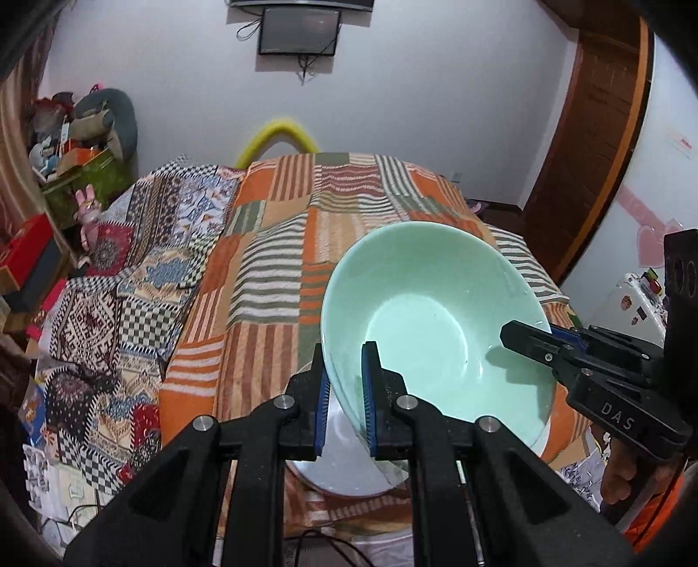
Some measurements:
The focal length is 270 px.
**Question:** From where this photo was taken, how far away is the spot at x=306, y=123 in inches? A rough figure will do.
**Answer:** 53 inches.

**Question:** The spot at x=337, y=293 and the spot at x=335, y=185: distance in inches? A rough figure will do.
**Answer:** 25 inches.

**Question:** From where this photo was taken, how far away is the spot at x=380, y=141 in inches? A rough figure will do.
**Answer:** 60 inches.

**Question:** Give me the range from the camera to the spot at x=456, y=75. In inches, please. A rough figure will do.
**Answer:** 48 inches.

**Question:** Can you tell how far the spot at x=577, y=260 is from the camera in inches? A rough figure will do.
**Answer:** 44 inches.

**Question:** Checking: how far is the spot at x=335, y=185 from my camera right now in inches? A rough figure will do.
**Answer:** 28 inches.

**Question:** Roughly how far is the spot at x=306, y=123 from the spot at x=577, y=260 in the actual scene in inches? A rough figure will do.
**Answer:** 69 inches.

